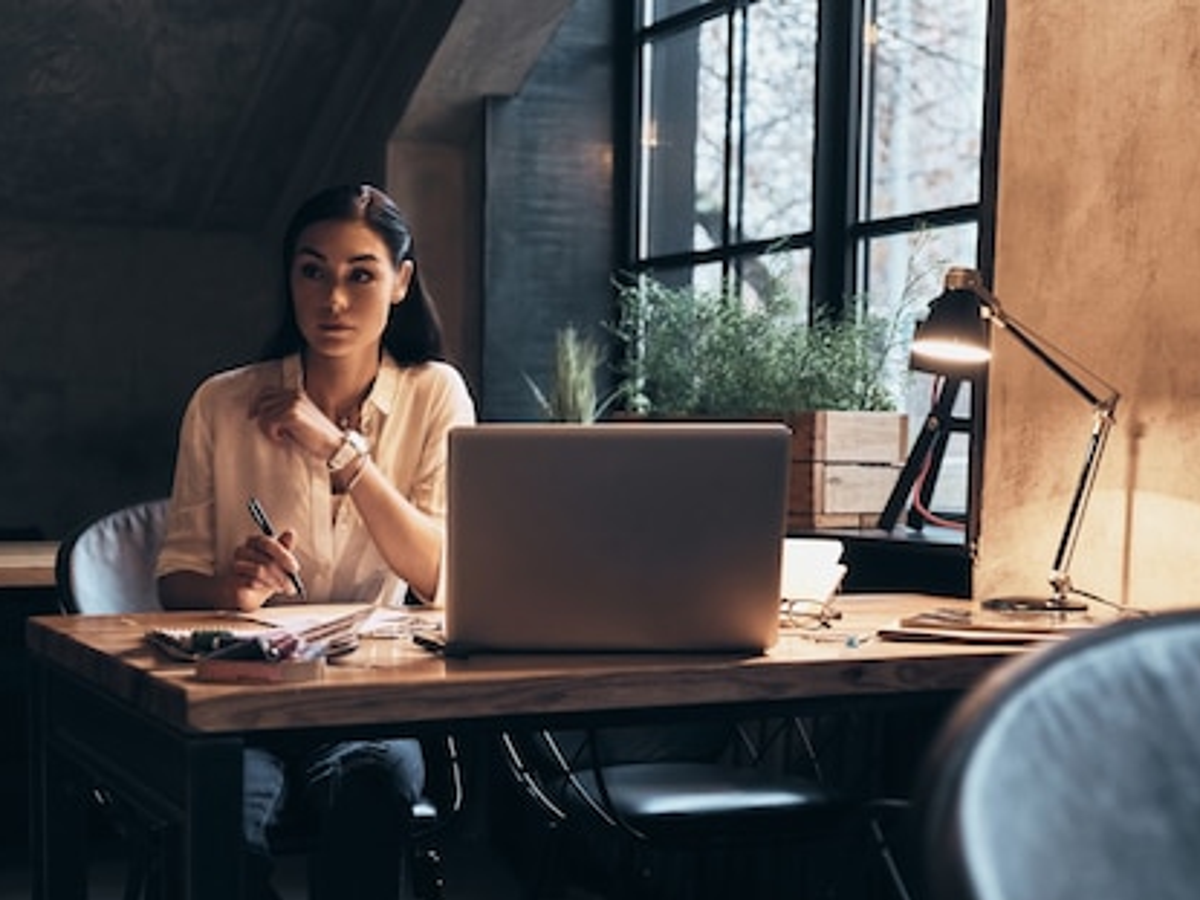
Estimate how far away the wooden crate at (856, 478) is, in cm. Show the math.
Endpoints: (790, 448), (909, 448)
Real size ≈ 23.6 cm
Size in pixels = 909 - 790 = 119 px
Focal length ≈ 1800 px
Depth = focal length * real size / size in pixels = 1800 * 23.6 / 119 = 357.0 cm
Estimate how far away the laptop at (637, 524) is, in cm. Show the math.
Endpoints: (447, 537), (784, 539)
Real size ≈ 36.9 cm
Size in pixels = sqrt((784 - 447)^2 + (539 - 537)^2) = 337 px
Depth = focal length * real size / size in pixels = 1800 * 36.9 / 337 = 197.1 cm
